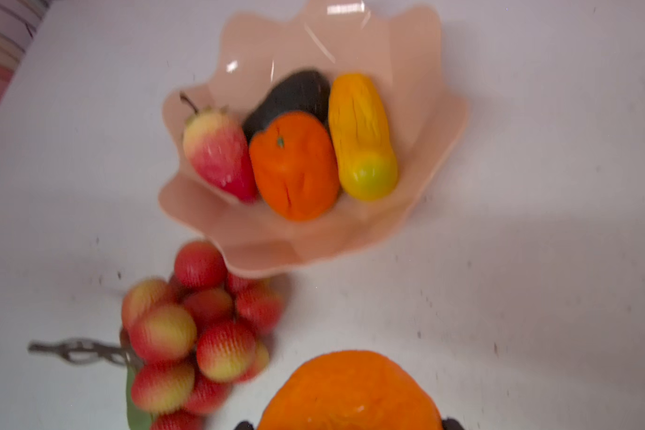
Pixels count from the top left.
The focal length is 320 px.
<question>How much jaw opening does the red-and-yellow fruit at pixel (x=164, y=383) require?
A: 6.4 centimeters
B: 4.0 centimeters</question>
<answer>B</answer>
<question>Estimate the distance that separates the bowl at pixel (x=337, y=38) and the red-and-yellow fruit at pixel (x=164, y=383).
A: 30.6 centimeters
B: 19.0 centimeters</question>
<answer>A</answer>
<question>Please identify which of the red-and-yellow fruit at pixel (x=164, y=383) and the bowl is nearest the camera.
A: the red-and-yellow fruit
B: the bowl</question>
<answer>A</answer>
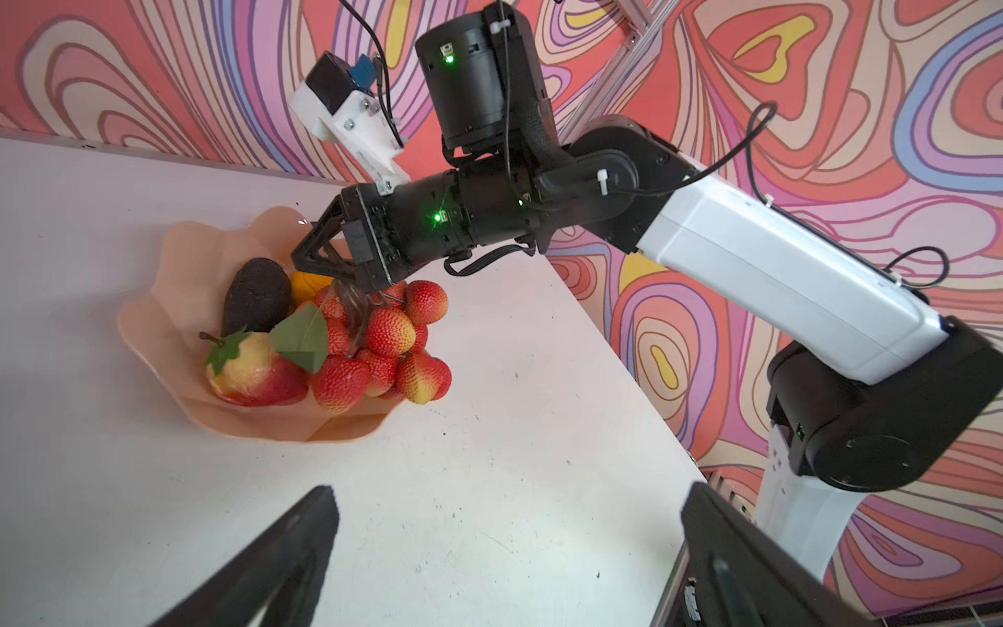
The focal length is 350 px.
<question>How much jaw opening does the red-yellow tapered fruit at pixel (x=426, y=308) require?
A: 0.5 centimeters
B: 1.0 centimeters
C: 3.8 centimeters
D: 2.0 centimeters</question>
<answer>C</answer>
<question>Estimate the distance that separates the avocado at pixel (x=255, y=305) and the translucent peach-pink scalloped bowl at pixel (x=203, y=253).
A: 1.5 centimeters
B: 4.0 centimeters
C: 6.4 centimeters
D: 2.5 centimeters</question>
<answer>C</answer>
